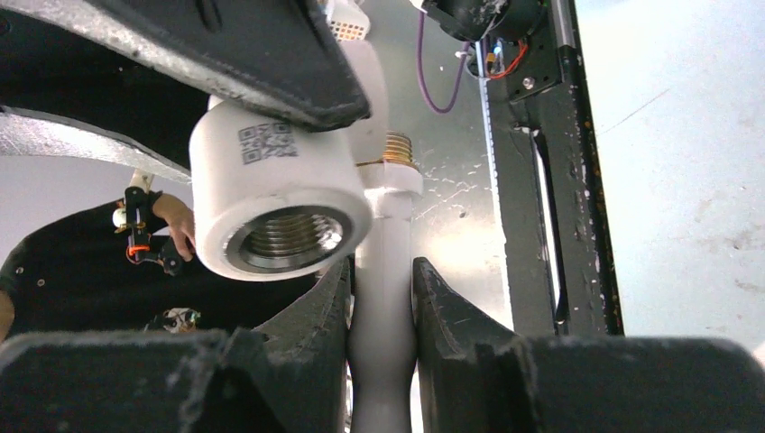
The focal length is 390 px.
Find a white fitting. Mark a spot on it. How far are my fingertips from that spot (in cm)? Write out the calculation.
Where the fingertips would meet: pixel (383, 263), depth ~ 14.9 cm
White fitting: pixel (381, 337), depth ~ 11.2 cm
Ahead = object depth - fingertip depth = 11.2 - 14.9 = -3.7 cm
Right of the fingertips ~ -0.1 cm
Down from the fingertips ~ 1.7 cm
Straight-line distance = sqrt(ahead**2 + right**2 + down**2) = sqrt((-3.7)**2 + (-0.1)**2 + 1.7**2) = 4.1 cm
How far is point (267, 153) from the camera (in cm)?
7.5
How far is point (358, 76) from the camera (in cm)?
9.2
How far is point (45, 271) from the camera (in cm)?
86.4
